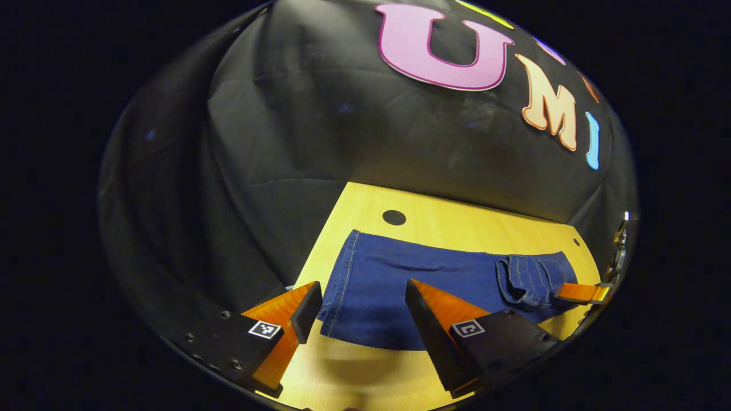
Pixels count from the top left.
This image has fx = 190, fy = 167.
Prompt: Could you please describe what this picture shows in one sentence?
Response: A wide-angle view shows gripper fingers with square markers reaching towards dark blue fabric on a light wooden table, with colourful letters on a black cloth behind it.

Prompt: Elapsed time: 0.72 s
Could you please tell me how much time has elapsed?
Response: The elapsed time is 0.72 s.

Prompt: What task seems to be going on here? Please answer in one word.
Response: Folding

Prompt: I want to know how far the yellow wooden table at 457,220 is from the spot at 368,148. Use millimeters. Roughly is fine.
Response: 209

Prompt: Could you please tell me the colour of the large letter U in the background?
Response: The letter U is pink.

